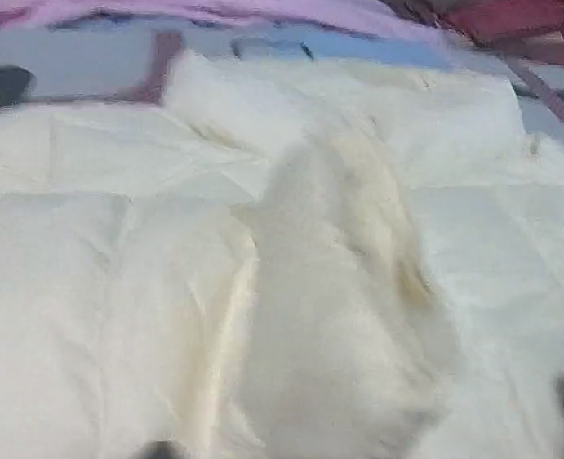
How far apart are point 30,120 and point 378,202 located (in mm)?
187

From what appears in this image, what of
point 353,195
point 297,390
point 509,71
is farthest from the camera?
point 509,71

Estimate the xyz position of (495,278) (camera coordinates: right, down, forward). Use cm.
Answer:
(9.6, 2.0, 26.1)

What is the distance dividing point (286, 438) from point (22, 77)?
36.4 centimetres

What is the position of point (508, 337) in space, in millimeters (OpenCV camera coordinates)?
(90, 41, 228)

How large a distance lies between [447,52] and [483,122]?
0.737 ft

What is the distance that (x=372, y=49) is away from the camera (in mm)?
516

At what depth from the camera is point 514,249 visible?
0.281 meters

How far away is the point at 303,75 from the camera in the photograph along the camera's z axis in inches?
13.83

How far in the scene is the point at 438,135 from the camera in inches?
13.26

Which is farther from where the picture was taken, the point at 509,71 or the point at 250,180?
the point at 509,71

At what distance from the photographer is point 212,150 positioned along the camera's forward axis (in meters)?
0.302

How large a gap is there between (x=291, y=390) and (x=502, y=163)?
0.776 feet

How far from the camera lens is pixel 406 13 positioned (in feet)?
4.624

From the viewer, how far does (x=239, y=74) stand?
33.6 centimetres

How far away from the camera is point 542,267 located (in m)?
0.273
